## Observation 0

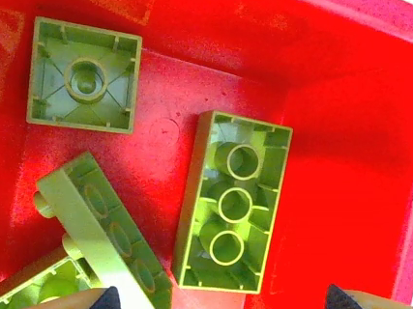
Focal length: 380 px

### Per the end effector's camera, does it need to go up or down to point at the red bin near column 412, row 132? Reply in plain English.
Shift up.

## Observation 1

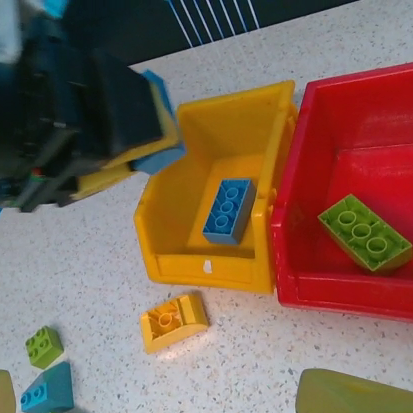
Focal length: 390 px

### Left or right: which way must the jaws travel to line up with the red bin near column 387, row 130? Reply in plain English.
The red bin near column 387, row 130? right.

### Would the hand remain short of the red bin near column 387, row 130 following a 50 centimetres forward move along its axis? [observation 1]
nope

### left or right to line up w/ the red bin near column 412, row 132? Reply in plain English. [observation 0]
Confirmed: right.

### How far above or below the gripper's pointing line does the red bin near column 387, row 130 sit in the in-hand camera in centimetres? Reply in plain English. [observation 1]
Around 1.4 centimetres up, I think.

